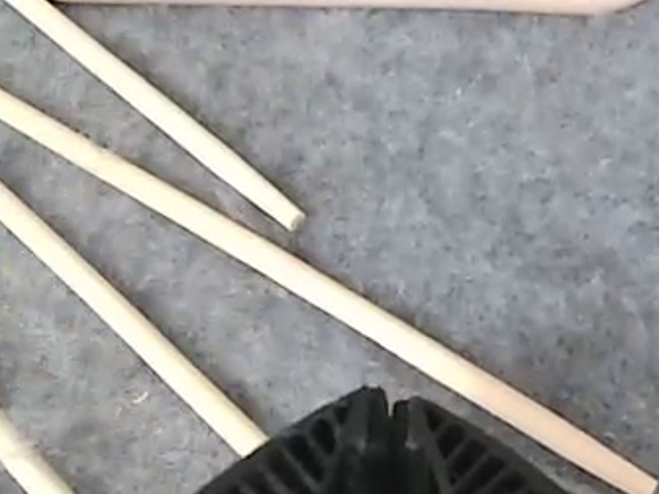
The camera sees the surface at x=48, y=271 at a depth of 18.3 cm.
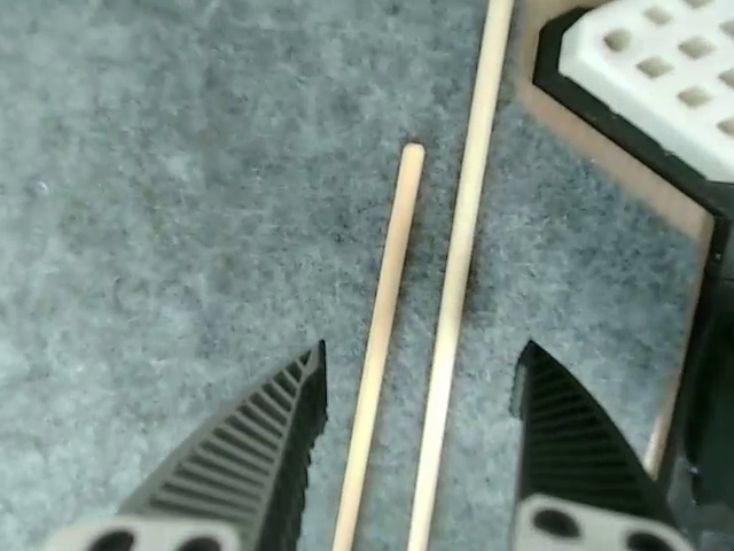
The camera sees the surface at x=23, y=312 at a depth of 15.5 cm.
